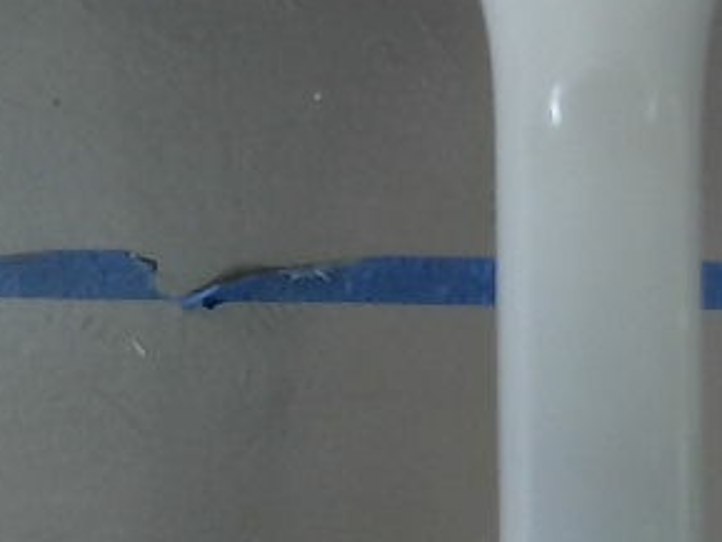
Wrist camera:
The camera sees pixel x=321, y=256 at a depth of 21.7 cm.
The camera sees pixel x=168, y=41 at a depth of 20.3 cm.
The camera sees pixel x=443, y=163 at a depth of 20.7 cm.
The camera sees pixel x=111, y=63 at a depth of 20.6 cm.
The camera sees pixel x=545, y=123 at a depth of 13.2 cm.
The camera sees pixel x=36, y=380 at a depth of 23.3 cm.
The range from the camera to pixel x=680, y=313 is 13.0 cm.
